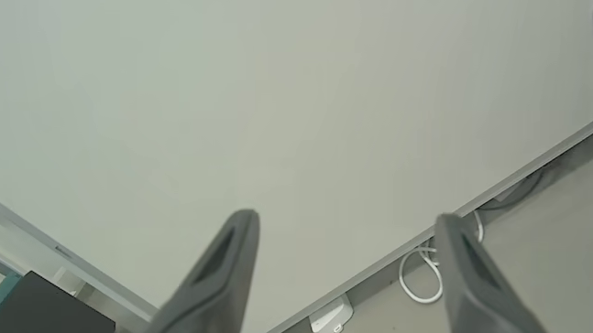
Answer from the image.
| the point at x=115, y=231 z-depth | 86.6 cm |
| the point at x=13, y=155 depth from viewpoint | 80.6 cm |
| depth separation the point at x=499, y=60 to the point at x=362, y=237 | 17.9 cm |
| the point at x=390, y=141 depth value | 72.0 cm |
| distance from camera to the point at x=38, y=14 | 68.2 cm |
| the point at x=585, y=145 distance to camera | 75.4 cm |
